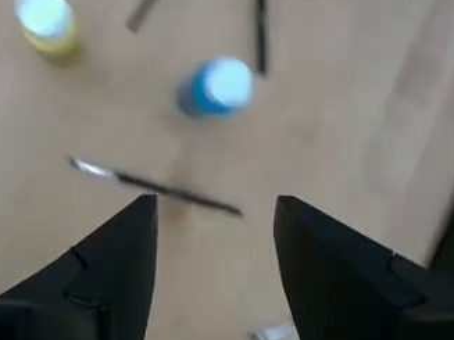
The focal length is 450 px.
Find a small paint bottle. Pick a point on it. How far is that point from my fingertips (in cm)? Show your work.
Where the fingertips would meet: at (215, 214), depth ≈ 11.0 cm
Small paint bottle: at (45, 13), depth ≈ 24.7 cm
Forward = object depth − fingertip depth = 24.7 − 11.0 = 13.7 cm
Right of the fingertips ≈ -8.1 cm
Down from the fingertips ≈ -8.7 cm
Straight-line distance = √(forward² + right² + down²) = √(13.7² + (-8.1)² + (-8.7)²) = 18.1 cm
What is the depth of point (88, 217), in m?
0.345
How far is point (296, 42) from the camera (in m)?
0.370
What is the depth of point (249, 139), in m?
0.363
